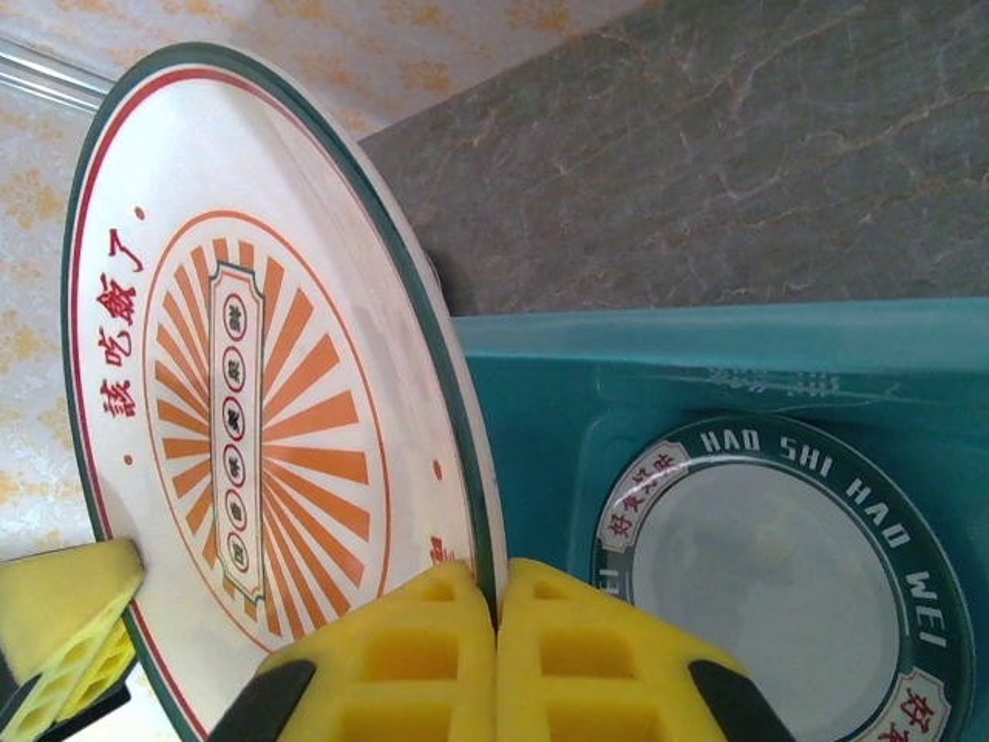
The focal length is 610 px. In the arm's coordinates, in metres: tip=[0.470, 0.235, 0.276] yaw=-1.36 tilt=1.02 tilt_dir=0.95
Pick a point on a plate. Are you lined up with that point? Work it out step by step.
Plate: at (265, 388)
Where the gripper would land if it went straight down: (916, 537)
Error right in the image ≈ -0.063 m
Error up in the image ≈ 0.040 m
Image right, in the arm's axes = (cos(yaw), sin(yaw)) = (cos(-1.36), sin(-1.36)) = (0.209, -0.978)
Image up, in the arm's axes = (-sin(yaw), cos(yaw)) = (0.978, 0.209)
Move = error right × image right + error up × image up = -0.063 × (0.209, -0.978) + 0.040 × (0.978, 0.209) = (0.026, 0.070) m
New position = tip + move = (0.470, 0.235) + (0.026, 0.070) = (0.496, 0.305) m
Length of the move = √(0.026² + 0.070²) = 0.075 m
Lined up (within 0.02 m)? 0.075 ≥ 0.02, so no
